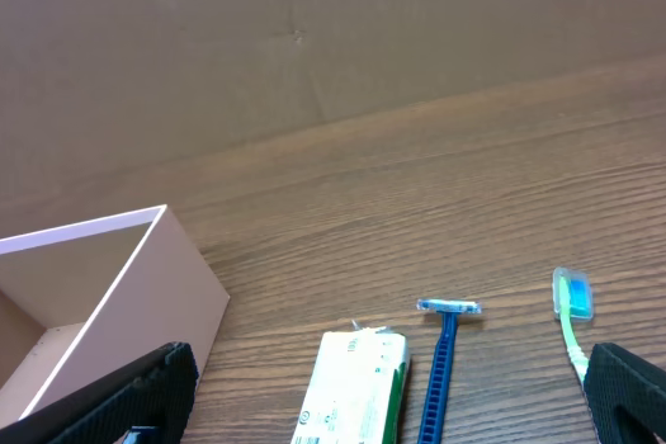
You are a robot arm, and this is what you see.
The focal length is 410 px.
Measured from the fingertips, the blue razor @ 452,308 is 19.7 cm away.
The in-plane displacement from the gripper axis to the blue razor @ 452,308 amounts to 4.6 cm right and 10.5 cm down.
